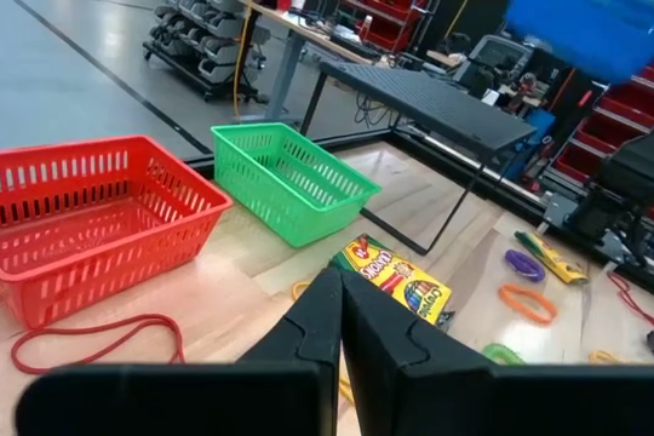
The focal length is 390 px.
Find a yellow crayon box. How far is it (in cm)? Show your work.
Location: (416, 290)
Edges: (347, 247), (444, 306)
Size in pixels = sqrt((444 - 347)**2 + (306 - 247)**2) = 114 px
Physical size ~ 9.6 cm
Distance = focal length * physical size / size in pixels = 390 * 9.6 / 114 = 32.8 cm
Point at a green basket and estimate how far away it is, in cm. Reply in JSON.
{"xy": [286, 191], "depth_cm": 34.1}
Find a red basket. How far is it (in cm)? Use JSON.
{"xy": [76, 217], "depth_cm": 30.2}
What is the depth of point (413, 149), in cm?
74.1
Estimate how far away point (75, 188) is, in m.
0.298
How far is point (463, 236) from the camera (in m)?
0.520
